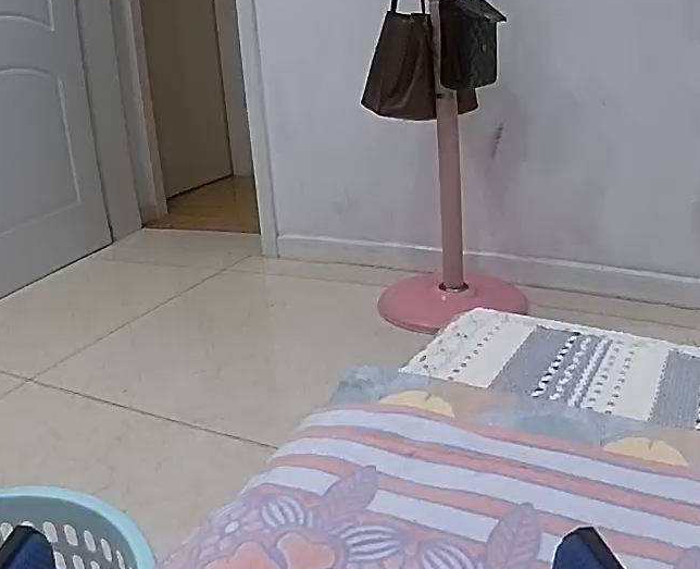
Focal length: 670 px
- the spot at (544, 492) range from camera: 0.36 metres
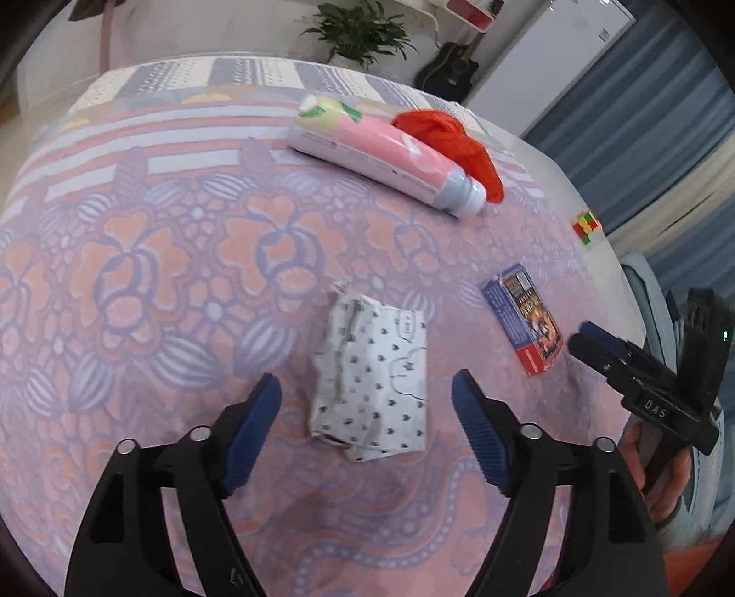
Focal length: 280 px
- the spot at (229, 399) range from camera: 0.11 metres
